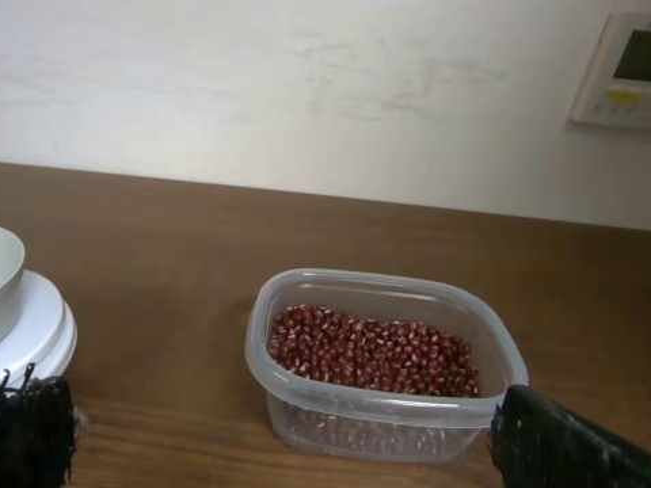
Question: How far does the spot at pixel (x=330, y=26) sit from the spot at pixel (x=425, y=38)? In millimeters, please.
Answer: 115 mm

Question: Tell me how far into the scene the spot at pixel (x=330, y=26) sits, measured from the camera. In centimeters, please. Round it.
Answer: 53 cm

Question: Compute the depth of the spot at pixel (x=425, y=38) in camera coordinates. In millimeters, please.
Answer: 538 mm

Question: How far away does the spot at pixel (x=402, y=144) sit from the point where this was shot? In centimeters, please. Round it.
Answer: 60 cm

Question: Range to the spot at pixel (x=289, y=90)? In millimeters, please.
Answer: 561 mm

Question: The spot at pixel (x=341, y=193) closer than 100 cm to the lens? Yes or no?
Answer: yes

